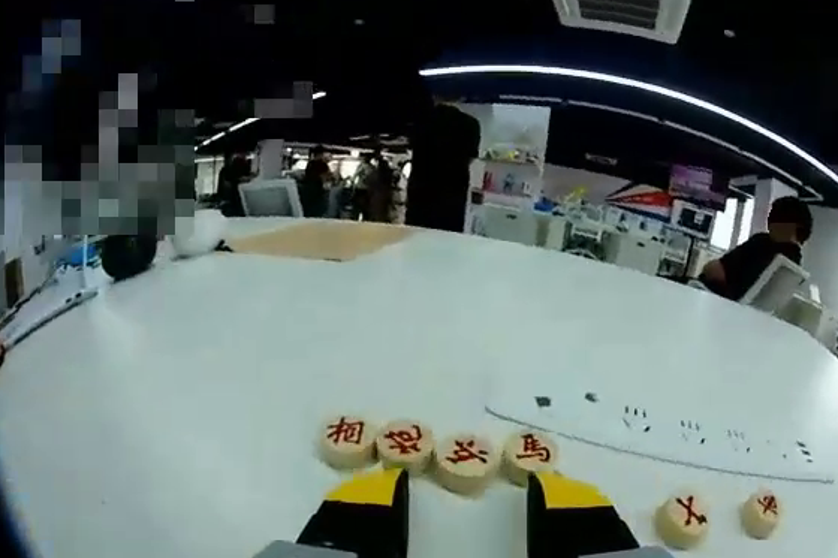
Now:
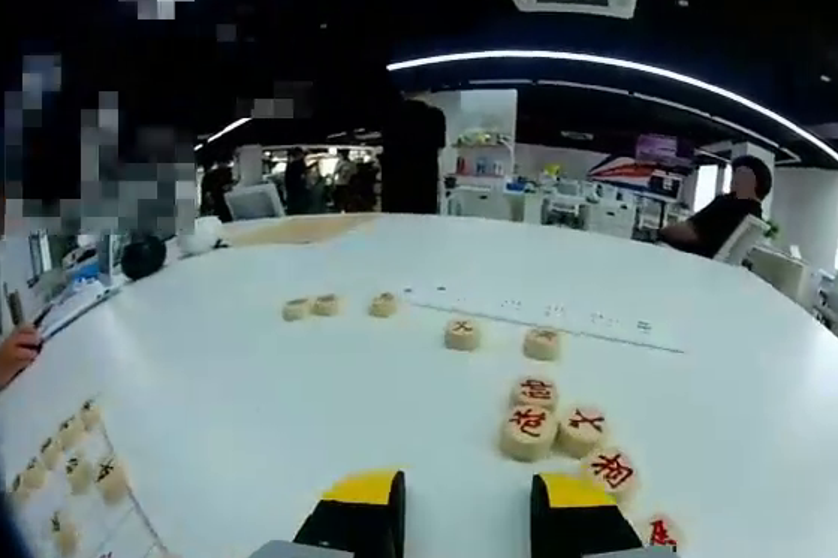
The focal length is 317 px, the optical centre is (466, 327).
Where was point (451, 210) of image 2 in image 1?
[475, 228]
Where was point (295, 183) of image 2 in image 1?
[314, 182]
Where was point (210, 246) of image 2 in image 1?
[209, 247]
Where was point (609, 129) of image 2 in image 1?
[635, 155]
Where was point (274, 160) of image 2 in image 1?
[295, 157]
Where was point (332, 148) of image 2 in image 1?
[355, 151]
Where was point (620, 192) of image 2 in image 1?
[644, 221]
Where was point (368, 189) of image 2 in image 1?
[388, 196]
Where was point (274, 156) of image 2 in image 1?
[295, 153]
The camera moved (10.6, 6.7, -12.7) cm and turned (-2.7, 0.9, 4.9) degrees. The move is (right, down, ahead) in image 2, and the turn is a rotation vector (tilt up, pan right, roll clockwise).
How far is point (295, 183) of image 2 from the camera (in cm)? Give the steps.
Same point in image 1: (314, 182)
Lens distortion: too large to triangulate
Estimated depth ≈ 406.4 cm
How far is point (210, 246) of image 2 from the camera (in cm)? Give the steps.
Same point in image 1: (209, 247)
Lens distortion: too large to triangulate
Estimated depth ≈ 57.1 cm
